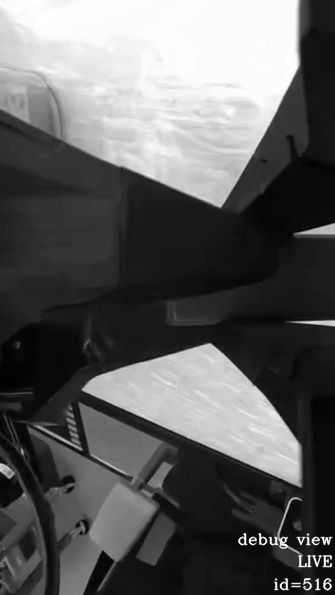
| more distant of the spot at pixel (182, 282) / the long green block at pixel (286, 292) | long green block at pixel (286, 292) |
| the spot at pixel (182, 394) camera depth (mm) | 334 |
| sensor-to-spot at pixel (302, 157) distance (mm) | 58 |
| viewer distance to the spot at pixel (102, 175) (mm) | 70 |
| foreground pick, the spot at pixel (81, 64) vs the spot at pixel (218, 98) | spot at pixel (218, 98) |
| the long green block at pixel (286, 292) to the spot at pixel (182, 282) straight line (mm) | 38 |
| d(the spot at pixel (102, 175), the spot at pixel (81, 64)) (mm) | 225 |
